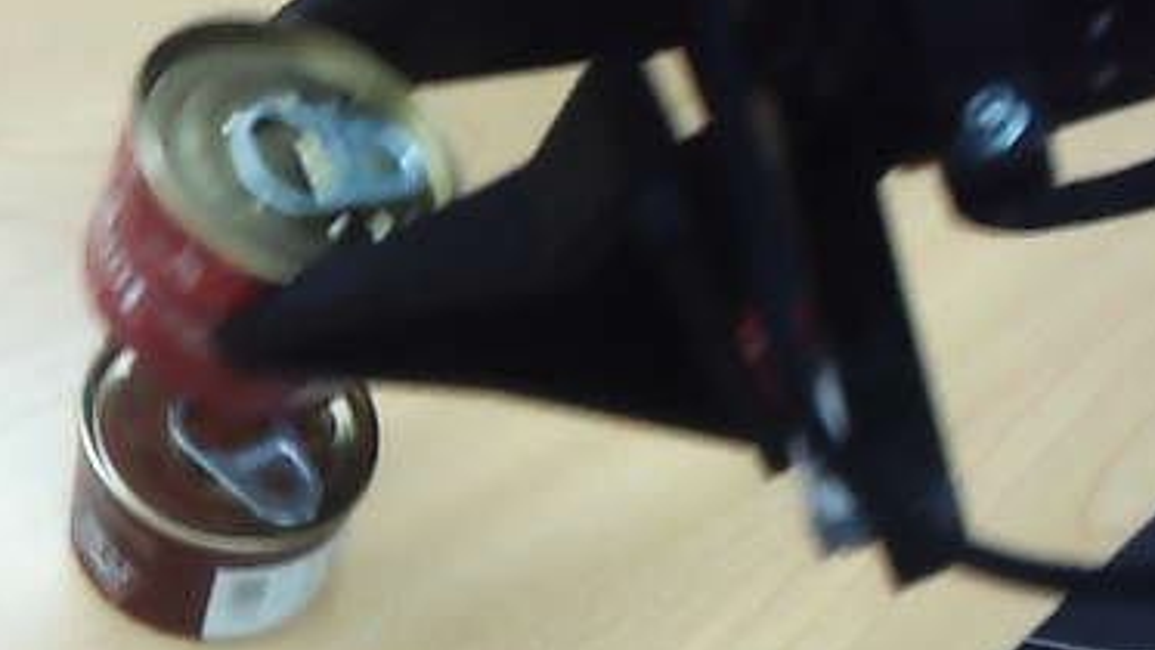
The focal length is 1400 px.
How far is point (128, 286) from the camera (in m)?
0.223
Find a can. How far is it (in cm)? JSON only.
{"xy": [277, 143], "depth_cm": 21.8}
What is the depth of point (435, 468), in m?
0.317
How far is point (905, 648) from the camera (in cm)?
33.0
